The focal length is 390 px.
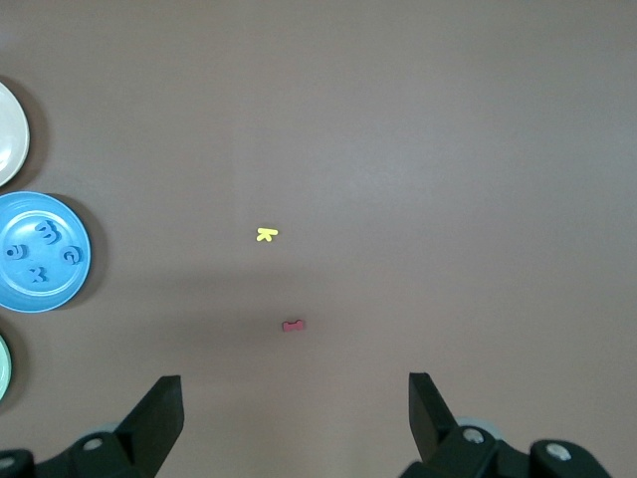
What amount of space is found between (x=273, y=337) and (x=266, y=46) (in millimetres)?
486

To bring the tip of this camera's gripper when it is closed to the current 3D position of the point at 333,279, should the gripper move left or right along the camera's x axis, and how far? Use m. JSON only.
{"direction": "right", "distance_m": 0.034}

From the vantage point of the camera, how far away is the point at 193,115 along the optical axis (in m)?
0.634

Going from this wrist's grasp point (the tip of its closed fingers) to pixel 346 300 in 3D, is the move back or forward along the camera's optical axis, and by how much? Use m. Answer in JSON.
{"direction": "forward", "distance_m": 0.498}

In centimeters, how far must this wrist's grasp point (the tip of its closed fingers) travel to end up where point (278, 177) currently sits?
51.1

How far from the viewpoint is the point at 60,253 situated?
64.2cm

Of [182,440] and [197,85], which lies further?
[182,440]

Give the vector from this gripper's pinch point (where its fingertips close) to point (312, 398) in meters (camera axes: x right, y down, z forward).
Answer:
(-0.004, 0.218, 0.512)

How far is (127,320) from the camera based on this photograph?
0.660m

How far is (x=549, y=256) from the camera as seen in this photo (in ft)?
2.171

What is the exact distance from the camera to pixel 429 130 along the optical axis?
0.642 metres

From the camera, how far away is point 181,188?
2.110 feet

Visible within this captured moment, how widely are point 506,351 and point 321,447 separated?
368mm

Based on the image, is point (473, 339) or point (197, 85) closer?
point (197, 85)

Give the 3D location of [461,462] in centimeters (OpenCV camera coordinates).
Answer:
(3.5, 5.5, 9.4)

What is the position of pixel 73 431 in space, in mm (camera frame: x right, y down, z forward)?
(-437, 338, 674)

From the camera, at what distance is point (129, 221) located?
64.6cm

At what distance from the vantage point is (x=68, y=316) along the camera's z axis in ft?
2.157

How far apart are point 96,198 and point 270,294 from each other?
1.095ft

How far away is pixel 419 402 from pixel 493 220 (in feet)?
1.949

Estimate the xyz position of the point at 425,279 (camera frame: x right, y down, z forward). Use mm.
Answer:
(180, 67, 662)

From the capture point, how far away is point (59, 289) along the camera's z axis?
64.2 cm

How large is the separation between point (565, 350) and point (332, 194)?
1.624 ft

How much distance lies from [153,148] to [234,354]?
373 mm
